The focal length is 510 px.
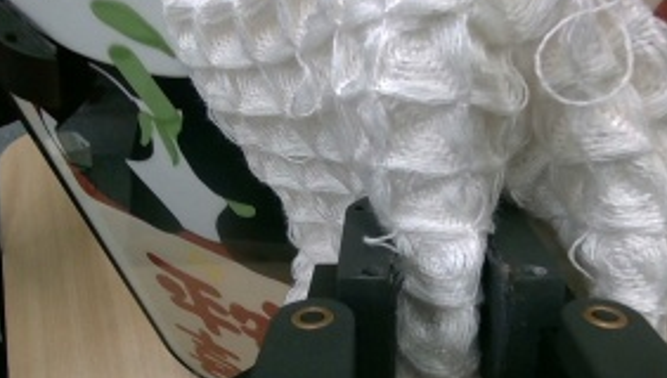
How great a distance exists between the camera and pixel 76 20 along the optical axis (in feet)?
0.48

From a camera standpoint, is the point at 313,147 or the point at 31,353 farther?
the point at 31,353

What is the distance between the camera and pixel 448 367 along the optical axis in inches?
3.13

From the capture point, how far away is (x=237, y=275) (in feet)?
0.64

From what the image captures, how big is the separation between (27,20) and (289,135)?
10.6 cm

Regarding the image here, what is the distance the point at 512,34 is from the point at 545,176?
1.00 inches

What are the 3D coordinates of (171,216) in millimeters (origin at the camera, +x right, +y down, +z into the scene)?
(-58, 10, 191)

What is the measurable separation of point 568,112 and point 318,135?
1.68 inches

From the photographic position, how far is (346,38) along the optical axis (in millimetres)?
78

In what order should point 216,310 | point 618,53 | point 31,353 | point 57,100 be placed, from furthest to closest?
point 31,353 > point 216,310 > point 57,100 > point 618,53

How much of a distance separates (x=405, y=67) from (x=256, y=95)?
35 millimetres

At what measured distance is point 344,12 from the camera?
76mm

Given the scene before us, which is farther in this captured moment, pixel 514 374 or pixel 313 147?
pixel 313 147

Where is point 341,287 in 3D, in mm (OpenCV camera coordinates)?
(1, 15, 76)

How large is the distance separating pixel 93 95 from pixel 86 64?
0.01 metres

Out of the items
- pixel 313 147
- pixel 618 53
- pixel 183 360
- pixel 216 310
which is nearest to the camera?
pixel 618 53

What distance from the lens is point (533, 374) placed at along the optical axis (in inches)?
2.90

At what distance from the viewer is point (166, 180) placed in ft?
0.58

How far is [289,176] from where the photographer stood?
104 mm

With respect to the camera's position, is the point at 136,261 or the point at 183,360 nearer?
the point at 136,261

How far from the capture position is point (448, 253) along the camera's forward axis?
77mm

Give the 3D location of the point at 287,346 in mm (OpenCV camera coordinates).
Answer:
(-6, 20, 65)

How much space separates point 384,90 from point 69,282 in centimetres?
38.6
